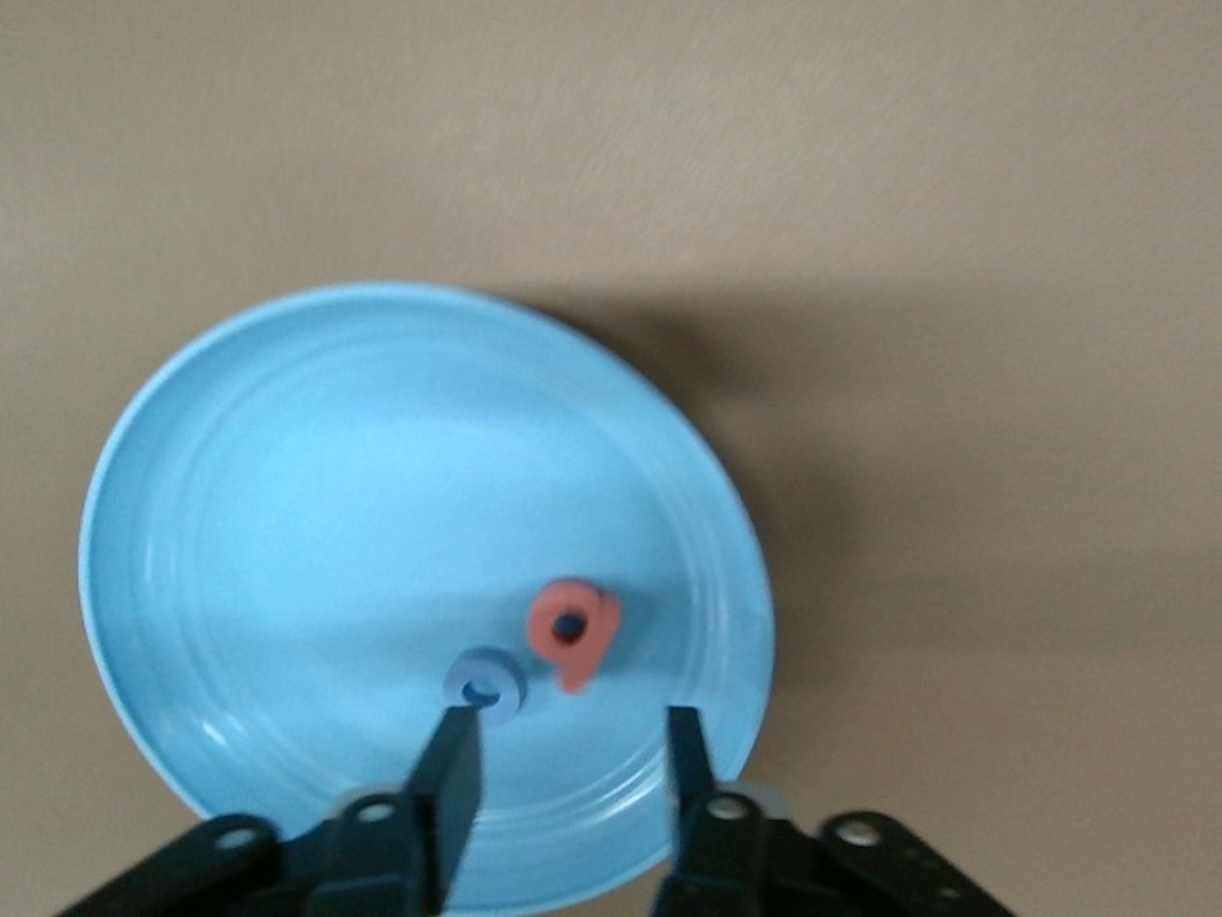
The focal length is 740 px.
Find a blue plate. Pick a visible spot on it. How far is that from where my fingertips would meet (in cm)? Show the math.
Where the fingertips would meet: at (570, 746), depth ≈ 16.4 cm
Blue plate: at (337, 501), depth ≈ 21.9 cm
Ahead = object depth - fingertip depth = 21.9 - 16.4 = 5.5 cm
Right of the fingertips ≈ -7.3 cm
Down from the fingertips ≈ -5.2 cm
Straight-line distance = sqrt(ahead^2 + right^2 + down^2) = sqrt(5.5^2 + (-7.3)^2 + (-5.2)^2) = 10.5 cm
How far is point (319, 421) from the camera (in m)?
0.211
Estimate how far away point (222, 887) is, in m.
0.099
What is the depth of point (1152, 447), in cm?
20.0
